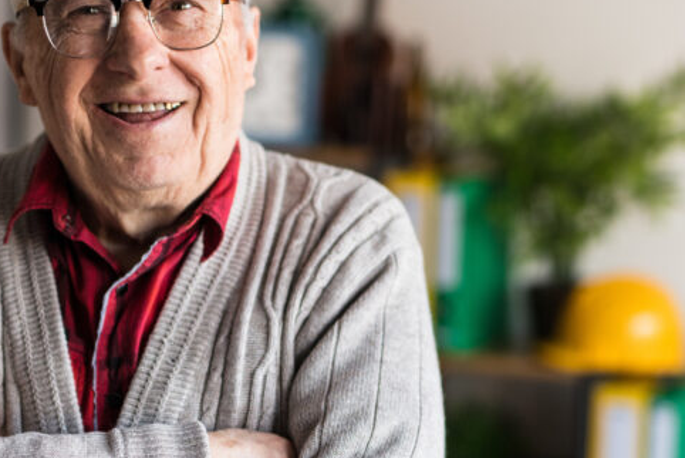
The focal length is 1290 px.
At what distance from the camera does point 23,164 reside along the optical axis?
1537mm

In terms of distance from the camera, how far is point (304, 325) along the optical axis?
1385mm

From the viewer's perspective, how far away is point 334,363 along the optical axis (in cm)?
135

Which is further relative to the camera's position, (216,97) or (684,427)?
(684,427)

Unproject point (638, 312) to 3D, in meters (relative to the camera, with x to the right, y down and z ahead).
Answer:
(0.68, 0.19, 2.94)

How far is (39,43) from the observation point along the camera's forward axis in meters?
1.42

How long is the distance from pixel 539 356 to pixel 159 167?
6.41ft

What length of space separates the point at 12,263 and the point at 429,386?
48cm

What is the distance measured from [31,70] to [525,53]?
2.08 metres

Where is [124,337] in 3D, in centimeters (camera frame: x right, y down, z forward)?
(-24, 12, 141)

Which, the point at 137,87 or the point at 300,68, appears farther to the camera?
the point at 300,68

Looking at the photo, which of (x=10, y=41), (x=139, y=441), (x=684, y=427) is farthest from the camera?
(x=684, y=427)

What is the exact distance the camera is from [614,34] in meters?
3.26

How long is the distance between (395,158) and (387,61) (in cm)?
25

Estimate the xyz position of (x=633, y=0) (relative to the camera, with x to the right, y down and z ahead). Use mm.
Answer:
(726, -569, 3241)

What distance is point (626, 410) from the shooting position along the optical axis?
292 centimetres

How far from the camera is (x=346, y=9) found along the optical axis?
11.5 ft

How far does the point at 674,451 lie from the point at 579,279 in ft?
1.68

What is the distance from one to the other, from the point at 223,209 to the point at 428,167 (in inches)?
73.7

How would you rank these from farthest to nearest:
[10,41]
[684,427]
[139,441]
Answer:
[684,427]
[10,41]
[139,441]

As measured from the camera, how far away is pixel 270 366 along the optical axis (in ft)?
4.48

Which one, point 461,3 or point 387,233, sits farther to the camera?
point 461,3

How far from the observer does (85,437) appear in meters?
1.26
